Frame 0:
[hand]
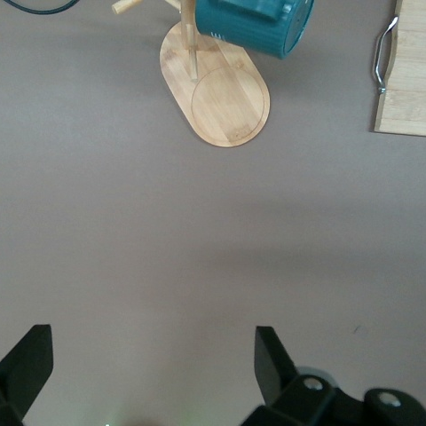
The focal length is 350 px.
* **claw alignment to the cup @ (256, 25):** right 88 mm and up 229 mm
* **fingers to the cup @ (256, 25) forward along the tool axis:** 180 mm
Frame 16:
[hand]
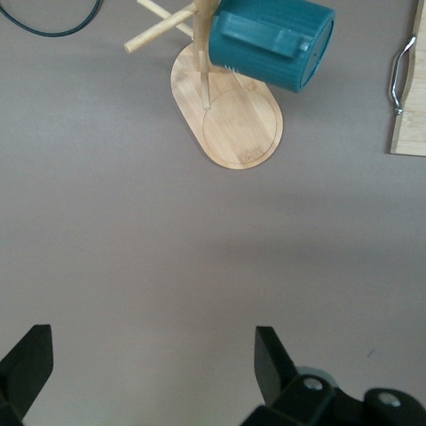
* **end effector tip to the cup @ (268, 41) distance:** 269 mm
